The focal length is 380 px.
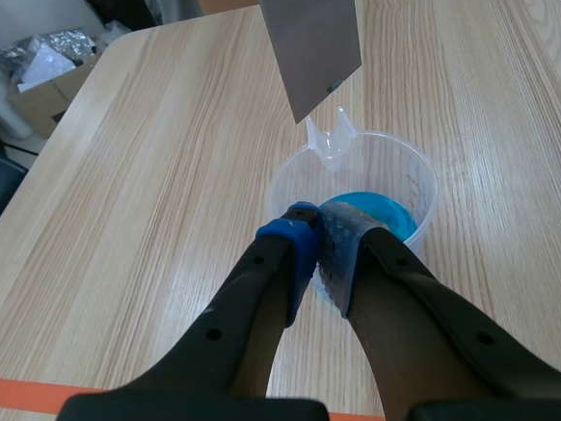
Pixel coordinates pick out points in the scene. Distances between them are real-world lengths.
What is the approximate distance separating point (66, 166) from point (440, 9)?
47.4cm

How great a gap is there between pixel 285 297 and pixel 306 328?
0.569 ft

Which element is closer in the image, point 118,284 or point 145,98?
point 118,284

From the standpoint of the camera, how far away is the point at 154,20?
212.2 cm

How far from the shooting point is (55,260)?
0.36 metres

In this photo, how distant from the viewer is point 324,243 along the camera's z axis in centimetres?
11.9

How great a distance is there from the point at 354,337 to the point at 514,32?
354 millimetres

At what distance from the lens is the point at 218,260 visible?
312mm

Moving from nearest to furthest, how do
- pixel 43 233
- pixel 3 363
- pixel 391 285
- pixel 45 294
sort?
pixel 391 285
pixel 3 363
pixel 45 294
pixel 43 233

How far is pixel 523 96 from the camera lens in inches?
13.10

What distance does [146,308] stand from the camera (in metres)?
0.30

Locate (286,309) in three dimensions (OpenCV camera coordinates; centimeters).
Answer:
(0.2, 2.7, 10.0)

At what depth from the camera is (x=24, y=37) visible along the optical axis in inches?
74.82

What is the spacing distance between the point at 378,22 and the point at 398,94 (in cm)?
14.0

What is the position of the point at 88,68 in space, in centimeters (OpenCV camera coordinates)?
(-90.0, -66.4, 179.0)

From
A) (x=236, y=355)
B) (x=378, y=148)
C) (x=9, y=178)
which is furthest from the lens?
(x=9, y=178)

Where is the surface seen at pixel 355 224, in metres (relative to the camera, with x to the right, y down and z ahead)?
(0.021, 0.004, 0.105)

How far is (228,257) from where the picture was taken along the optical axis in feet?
1.02

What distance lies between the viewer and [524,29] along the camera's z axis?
0.38 m

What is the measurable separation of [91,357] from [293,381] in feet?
0.53

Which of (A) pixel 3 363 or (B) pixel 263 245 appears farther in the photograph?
(A) pixel 3 363
